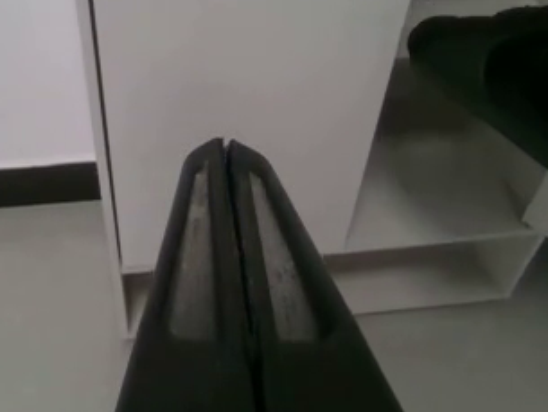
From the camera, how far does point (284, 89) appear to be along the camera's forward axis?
55.7 centimetres

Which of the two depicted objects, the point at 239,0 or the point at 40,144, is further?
the point at 40,144

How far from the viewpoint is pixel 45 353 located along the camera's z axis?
0.756 metres

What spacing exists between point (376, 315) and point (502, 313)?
18.6cm

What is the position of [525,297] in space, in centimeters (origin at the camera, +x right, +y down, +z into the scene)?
(36.5, 13.5, 94.3)

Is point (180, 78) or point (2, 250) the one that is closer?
point (180, 78)

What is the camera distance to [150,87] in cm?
51.5

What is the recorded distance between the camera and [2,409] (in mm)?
697

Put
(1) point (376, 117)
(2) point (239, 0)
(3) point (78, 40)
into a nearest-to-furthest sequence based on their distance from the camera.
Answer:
(2) point (239, 0) < (1) point (376, 117) < (3) point (78, 40)

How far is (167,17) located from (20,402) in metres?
0.524

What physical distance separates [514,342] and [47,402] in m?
0.647

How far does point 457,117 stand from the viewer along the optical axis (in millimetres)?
954

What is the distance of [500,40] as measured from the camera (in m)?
0.492

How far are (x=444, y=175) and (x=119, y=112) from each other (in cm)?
51.7

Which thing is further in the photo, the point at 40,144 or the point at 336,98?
the point at 40,144

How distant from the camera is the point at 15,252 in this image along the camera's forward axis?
0.843 metres

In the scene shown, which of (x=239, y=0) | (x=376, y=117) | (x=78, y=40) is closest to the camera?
(x=239, y=0)

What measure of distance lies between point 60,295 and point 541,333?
69.3cm

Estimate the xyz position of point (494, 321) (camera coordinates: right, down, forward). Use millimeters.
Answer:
(311, 165, 910)

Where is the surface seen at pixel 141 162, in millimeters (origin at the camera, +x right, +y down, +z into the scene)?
(-134, -43, 569)

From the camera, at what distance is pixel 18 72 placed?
30.33 inches

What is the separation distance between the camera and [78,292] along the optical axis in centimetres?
82.0

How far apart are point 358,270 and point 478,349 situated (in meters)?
0.192
